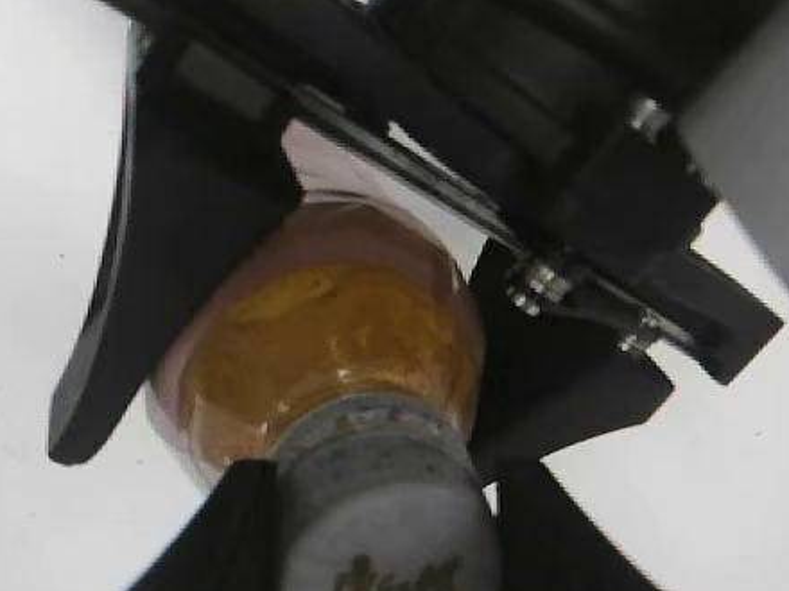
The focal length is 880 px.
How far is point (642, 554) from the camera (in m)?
0.42
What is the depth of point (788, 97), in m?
0.07
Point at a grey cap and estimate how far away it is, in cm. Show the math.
Pixel: (391, 563)
Edge pixels: (282, 538), (494, 528)
Apparent size = sqrt((494 - 282)^2 + (538 - 528)^2) = 212 px
Physical size: about 2.5 cm
Depth = focal length * physical size / apparent size = 880 * 2.5 / 212 = 10.4 cm
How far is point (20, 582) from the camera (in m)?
0.35
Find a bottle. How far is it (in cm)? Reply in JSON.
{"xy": [329, 364], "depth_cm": 12.8}
